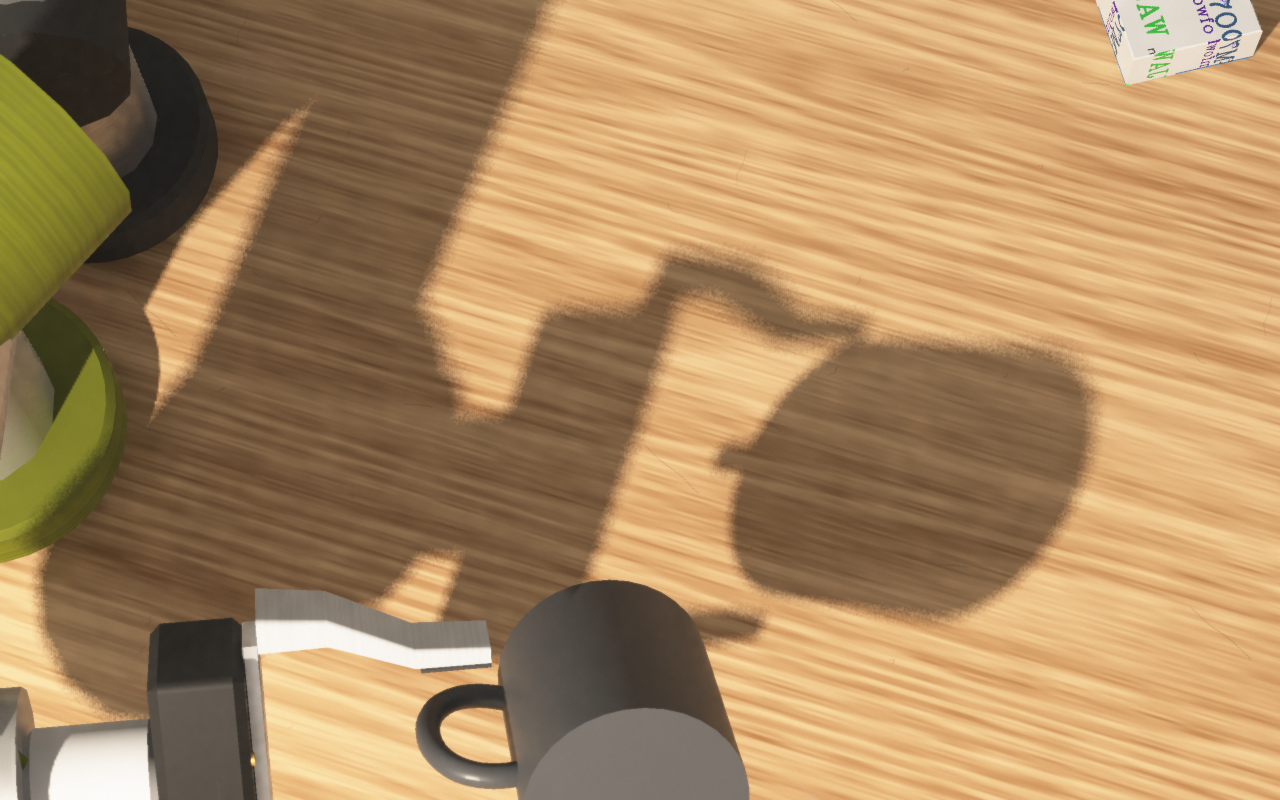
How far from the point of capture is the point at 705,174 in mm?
1339

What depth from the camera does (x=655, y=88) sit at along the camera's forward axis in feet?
4.455

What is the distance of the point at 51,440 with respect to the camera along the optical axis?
1255 mm

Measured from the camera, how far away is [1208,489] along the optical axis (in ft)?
4.170

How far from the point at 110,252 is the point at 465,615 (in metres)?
0.261

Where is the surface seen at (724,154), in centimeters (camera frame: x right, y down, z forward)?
(4.3, -12.6, 134.3)

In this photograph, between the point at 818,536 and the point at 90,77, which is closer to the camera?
the point at 90,77

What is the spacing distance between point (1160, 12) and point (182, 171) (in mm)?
502

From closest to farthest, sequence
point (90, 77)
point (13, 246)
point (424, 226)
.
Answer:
point (13, 246), point (90, 77), point (424, 226)

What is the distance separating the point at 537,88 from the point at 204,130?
0.173m

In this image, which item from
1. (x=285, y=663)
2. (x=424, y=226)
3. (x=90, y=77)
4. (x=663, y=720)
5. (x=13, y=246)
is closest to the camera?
(x=13, y=246)

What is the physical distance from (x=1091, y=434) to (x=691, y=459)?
0.196 m

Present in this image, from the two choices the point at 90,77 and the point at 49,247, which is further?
the point at 90,77

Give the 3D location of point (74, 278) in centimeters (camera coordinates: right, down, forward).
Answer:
(-28.6, -6.1, 132.5)

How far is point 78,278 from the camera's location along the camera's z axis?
1.325 meters

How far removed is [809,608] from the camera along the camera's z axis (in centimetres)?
125.3

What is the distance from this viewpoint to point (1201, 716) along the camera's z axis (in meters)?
1.230

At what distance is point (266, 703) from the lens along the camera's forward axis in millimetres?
1241

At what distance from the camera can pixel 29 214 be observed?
918 mm

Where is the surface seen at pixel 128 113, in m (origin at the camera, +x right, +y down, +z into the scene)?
(-0.248, -0.139, 1.271)

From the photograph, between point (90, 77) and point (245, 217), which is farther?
point (245, 217)

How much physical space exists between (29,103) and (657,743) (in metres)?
0.327

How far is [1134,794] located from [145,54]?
0.611 m
